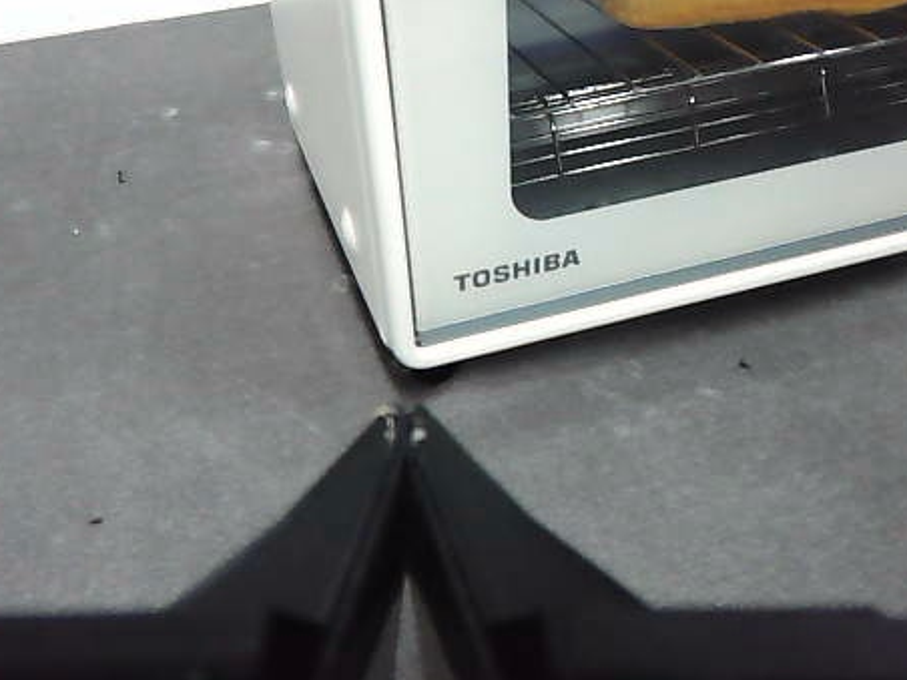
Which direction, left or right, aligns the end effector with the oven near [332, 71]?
left
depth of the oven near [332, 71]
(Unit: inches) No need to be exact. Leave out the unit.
11
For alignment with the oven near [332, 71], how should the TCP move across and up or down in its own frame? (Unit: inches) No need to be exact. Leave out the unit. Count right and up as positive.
(-1, 1)
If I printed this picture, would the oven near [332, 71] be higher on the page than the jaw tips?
yes
